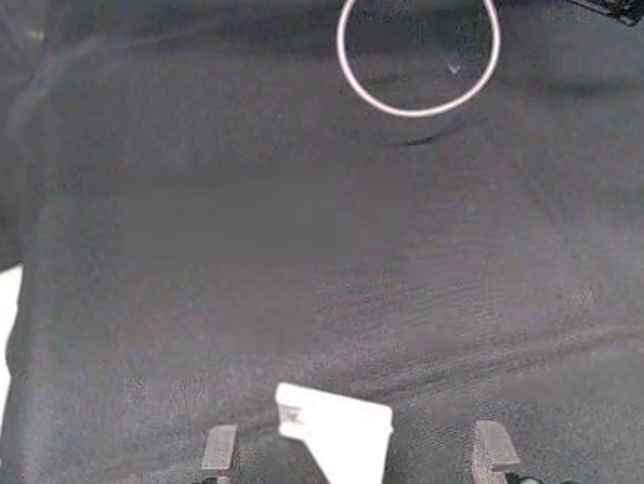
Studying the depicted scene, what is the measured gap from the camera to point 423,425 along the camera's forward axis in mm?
229

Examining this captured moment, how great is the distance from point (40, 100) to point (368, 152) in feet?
0.645

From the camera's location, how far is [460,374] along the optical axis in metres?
0.241

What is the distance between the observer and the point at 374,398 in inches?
9.27

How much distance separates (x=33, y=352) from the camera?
0.248m

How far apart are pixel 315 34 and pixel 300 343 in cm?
21.5

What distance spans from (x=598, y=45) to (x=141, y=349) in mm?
327

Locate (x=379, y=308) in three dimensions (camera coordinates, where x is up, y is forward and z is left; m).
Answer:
(-0.029, 0.259, -0.025)

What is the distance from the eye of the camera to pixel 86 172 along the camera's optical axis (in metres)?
0.306

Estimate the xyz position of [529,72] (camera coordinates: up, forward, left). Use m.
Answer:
(0.103, 0.353, -0.125)

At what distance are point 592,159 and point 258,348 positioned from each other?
202 millimetres

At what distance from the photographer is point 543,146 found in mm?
317

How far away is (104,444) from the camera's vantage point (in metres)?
0.225

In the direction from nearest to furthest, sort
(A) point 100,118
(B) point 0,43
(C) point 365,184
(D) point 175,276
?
(D) point 175,276
(C) point 365,184
(A) point 100,118
(B) point 0,43

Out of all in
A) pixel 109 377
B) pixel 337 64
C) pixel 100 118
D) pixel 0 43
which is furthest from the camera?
pixel 0 43

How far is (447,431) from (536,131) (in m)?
0.179

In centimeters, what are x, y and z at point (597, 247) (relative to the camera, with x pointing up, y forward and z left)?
(-0.2, 27.8, -13.0)

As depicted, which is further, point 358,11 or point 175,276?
point 358,11

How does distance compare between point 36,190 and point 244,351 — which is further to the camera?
point 36,190

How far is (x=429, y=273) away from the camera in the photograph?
0.269m

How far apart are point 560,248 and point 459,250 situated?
4.8cm

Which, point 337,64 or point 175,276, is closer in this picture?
point 175,276

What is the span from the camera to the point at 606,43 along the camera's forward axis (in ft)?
1.213
